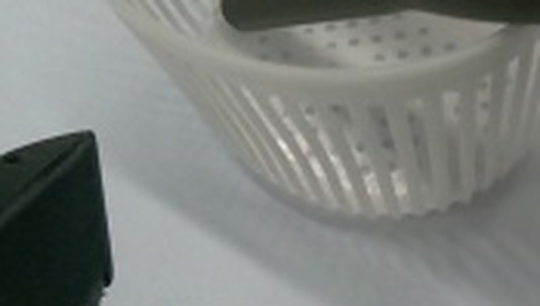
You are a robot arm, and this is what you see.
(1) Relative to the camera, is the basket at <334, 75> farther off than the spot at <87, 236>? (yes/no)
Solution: Yes.
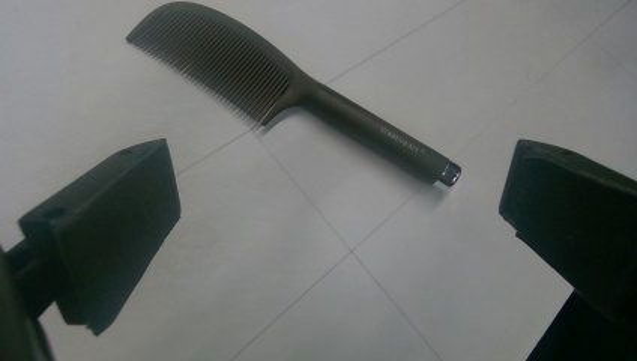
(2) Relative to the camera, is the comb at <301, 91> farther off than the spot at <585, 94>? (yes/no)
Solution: No.
